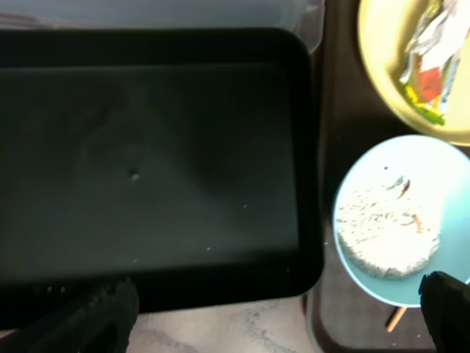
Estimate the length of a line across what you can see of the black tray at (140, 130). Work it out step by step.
True size: about 18.7 cm
Edges: (140, 30), (142, 311)
Size in pixels = sqrt((142 - 140)^2 + (311 - 30)^2) = 281 px
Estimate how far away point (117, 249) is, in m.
0.239
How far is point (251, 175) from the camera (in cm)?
25.4
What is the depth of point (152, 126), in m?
0.245
